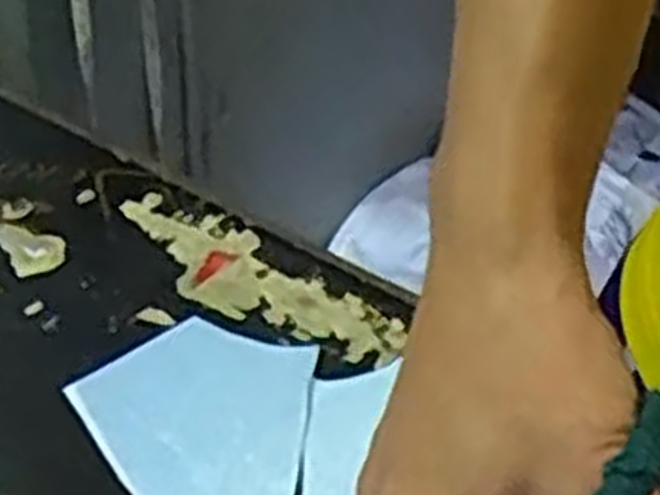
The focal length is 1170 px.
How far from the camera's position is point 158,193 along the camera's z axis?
572mm

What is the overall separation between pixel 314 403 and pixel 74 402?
92mm

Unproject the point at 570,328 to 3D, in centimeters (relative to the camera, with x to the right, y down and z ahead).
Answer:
(6.5, 2.2, 31.3)

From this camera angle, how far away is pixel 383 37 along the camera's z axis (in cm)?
124.8

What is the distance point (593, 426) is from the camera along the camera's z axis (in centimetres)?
30.6

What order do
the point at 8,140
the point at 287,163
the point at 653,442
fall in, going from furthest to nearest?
the point at 287,163 → the point at 8,140 → the point at 653,442

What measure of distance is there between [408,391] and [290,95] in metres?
0.832

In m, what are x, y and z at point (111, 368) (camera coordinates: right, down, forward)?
(-0.087, 0.048, 0.467)

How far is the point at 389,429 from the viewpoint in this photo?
34.7 cm

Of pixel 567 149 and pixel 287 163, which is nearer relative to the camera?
pixel 567 149

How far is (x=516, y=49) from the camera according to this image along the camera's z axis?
1.040ft

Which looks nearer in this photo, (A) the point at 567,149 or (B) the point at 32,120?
(A) the point at 567,149

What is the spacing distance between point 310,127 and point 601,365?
2.976 feet

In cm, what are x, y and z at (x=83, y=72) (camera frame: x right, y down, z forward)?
(-18.1, -12.8, 87.7)

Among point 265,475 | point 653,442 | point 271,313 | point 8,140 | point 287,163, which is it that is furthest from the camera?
point 287,163

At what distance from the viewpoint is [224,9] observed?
1.017 meters

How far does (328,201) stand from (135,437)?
2.827ft

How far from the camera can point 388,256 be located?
1.334 m

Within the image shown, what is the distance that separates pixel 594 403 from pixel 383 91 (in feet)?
3.288

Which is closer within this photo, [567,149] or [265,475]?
[567,149]

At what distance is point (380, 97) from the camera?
1288 mm

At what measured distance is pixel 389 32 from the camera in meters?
1.255

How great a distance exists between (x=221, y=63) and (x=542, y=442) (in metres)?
0.781
